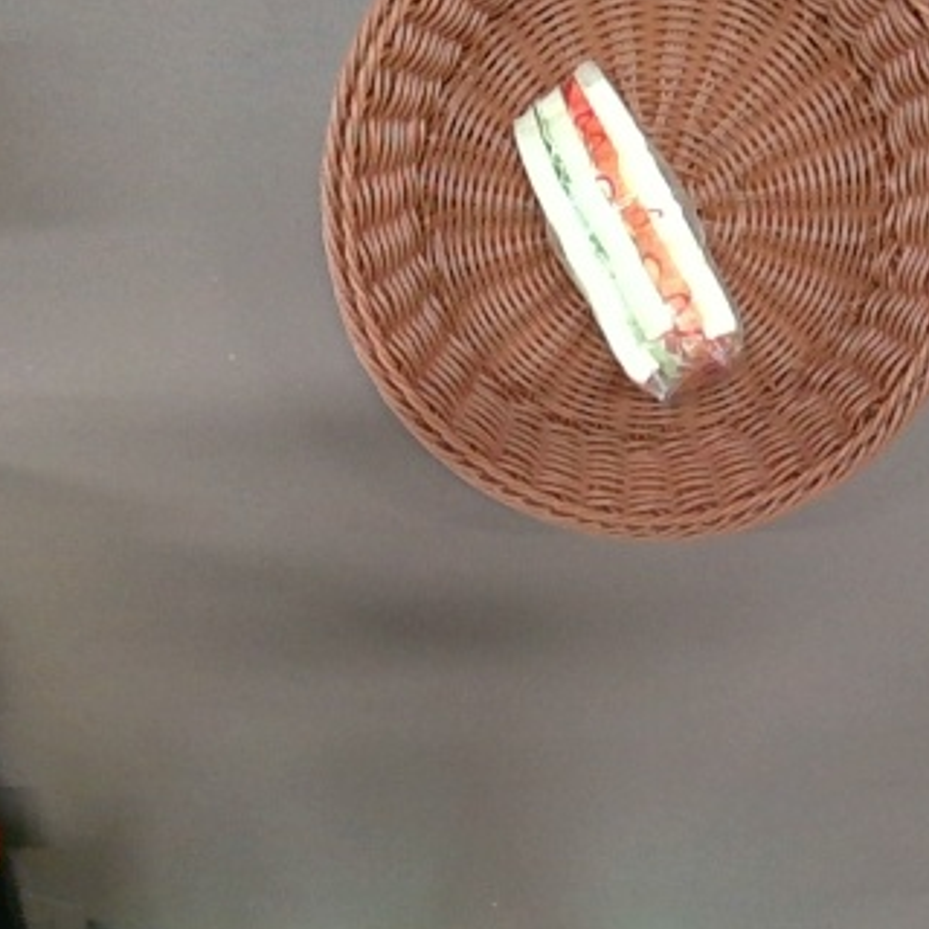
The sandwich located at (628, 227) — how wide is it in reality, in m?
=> Approx. 0.054 metres
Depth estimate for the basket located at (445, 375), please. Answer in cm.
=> Approx. 53.7 centimetres
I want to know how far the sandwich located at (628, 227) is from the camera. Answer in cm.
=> Approx. 45.5 centimetres
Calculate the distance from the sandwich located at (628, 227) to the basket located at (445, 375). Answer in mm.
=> Approx. 126 millimetres
